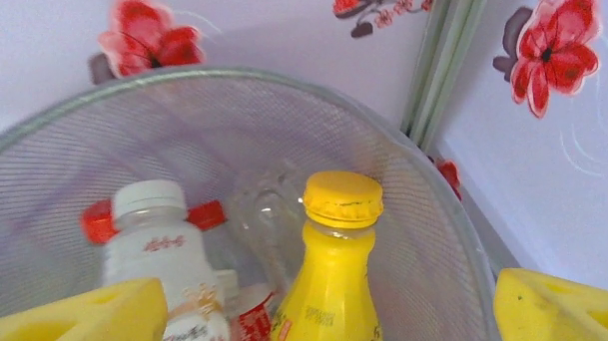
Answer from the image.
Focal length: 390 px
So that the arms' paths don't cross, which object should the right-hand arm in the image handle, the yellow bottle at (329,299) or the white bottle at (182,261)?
The yellow bottle.

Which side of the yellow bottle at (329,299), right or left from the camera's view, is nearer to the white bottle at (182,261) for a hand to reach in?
Left.

